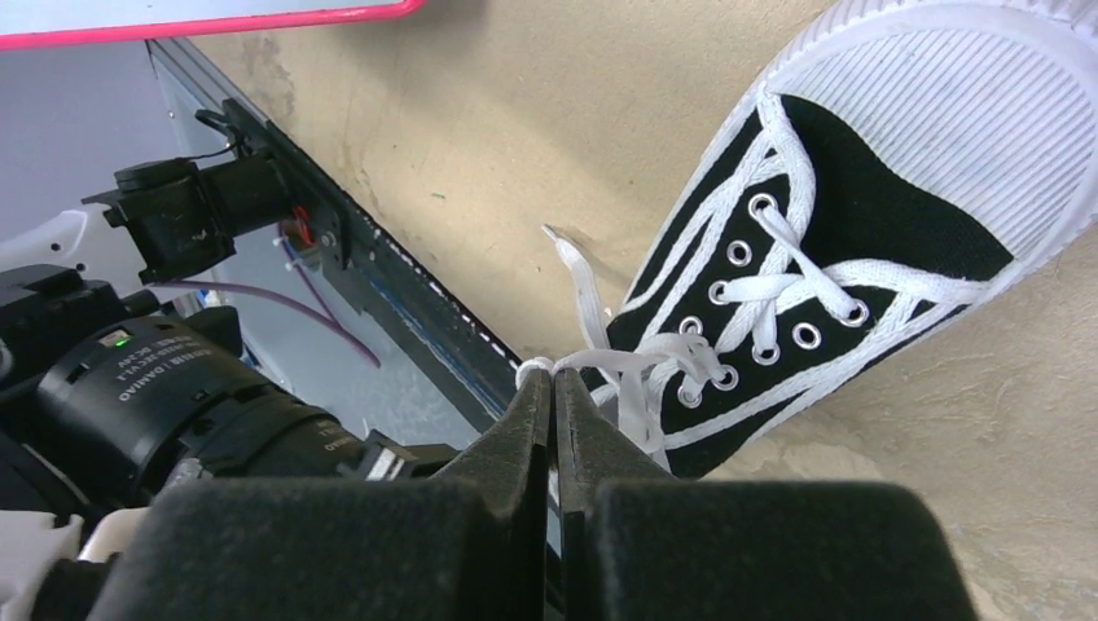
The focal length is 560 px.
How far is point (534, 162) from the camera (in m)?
0.29
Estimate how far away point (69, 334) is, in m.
0.19
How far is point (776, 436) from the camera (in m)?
0.26
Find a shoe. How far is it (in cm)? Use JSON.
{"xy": [890, 190], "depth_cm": 14.4}
